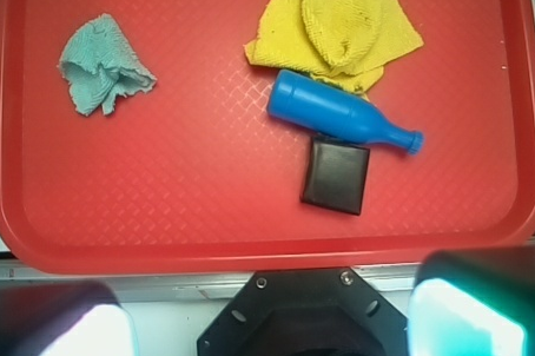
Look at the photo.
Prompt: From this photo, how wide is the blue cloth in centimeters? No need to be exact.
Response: about 6 centimeters

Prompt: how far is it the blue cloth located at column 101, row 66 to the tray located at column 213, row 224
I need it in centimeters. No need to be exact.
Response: about 13 centimeters

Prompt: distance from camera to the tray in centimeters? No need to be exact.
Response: about 28 centimeters

